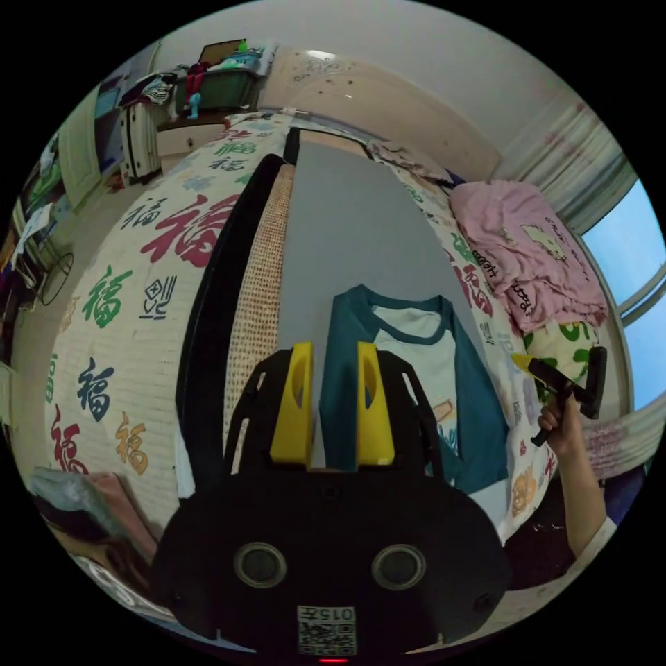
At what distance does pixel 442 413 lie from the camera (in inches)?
10.02

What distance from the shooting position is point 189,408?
159 millimetres

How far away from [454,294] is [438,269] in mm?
70

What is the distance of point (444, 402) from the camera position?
0.263m

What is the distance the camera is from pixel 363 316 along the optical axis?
25.9 cm

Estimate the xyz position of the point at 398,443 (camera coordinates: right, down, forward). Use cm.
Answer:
(2.4, 3.9, 6.4)

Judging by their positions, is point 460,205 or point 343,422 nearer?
point 343,422

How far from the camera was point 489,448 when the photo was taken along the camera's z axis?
0.258 meters

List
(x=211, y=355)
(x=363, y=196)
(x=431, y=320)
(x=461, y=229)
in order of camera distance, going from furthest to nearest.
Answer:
(x=461, y=229), (x=363, y=196), (x=431, y=320), (x=211, y=355)

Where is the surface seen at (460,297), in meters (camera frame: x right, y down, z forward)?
(0.294, -0.096, 0.391)

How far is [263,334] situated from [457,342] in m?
0.324

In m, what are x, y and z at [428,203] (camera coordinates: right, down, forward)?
(0.374, -0.542, 0.610)

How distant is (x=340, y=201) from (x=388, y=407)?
0.461 m

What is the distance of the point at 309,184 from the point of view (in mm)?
376

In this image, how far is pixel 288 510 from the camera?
4.0 cm

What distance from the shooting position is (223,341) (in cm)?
19.9

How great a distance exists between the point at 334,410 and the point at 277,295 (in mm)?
162

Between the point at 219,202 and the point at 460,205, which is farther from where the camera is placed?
the point at 460,205

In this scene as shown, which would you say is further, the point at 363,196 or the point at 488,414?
the point at 363,196

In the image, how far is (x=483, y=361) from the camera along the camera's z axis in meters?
0.341

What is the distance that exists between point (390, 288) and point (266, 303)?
7.85 inches

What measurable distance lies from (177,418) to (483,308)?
652 millimetres

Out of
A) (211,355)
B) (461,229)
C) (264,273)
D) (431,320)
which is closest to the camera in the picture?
(211,355)
